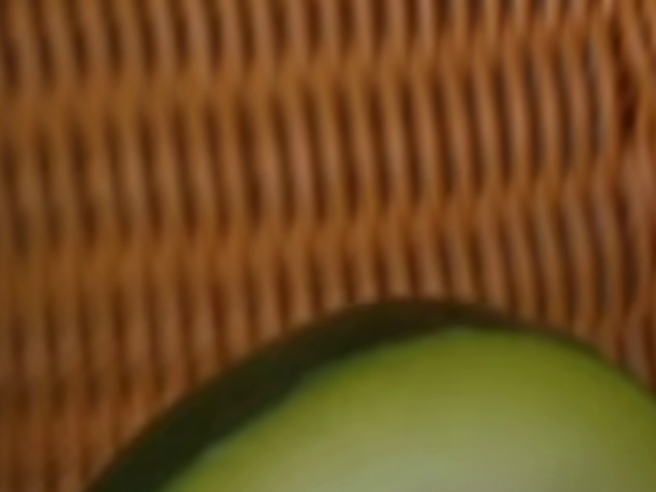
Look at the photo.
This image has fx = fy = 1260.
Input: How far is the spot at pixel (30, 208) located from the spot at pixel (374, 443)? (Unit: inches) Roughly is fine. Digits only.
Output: 4
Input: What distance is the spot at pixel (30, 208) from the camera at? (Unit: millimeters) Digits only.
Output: 190
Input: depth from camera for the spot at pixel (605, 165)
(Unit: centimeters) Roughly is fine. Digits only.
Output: 20
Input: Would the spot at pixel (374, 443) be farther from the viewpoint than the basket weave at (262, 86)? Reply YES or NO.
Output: NO.
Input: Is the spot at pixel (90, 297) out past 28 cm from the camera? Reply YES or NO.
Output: NO.
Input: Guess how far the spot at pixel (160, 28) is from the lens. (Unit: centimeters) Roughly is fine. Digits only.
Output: 19
